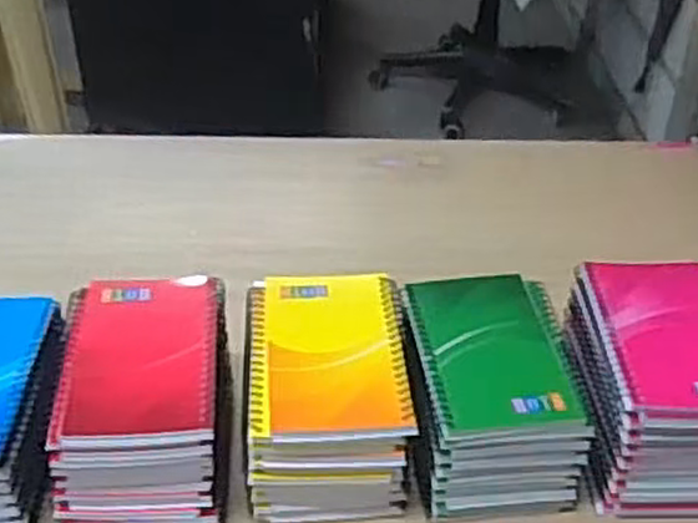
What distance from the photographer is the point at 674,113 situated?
2426mm

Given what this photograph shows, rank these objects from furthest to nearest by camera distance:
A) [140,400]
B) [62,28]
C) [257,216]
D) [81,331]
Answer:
[62,28] → [257,216] → [81,331] → [140,400]

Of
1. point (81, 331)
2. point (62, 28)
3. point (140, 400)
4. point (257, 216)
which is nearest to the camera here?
point (140, 400)

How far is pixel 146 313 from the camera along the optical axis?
56.4cm

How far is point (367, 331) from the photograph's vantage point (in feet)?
1.82

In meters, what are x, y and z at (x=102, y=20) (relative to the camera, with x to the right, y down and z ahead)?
(-0.686, -0.673, 2.521)

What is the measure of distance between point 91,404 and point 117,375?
2.6cm

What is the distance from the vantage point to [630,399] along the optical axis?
1.660 feet

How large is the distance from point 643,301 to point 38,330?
38.1cm

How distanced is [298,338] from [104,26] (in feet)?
7.21

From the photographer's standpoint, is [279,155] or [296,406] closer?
[296,406]

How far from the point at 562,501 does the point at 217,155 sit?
0.46 m

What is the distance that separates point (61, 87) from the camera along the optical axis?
2552mm

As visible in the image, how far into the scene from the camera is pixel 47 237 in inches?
32.70

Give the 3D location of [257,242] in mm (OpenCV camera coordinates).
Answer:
(-86, -18, 852)

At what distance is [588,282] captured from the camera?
58.8 cm

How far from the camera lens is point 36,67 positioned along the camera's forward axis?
2497 mm

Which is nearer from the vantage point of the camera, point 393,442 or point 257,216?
point 393,442

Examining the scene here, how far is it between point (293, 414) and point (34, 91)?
226.8cm

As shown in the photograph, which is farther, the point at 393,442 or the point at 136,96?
the point at 136,96

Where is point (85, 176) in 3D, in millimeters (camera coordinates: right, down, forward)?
(-245, -79, 843)

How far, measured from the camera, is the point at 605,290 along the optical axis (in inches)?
22.69

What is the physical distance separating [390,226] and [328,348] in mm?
329
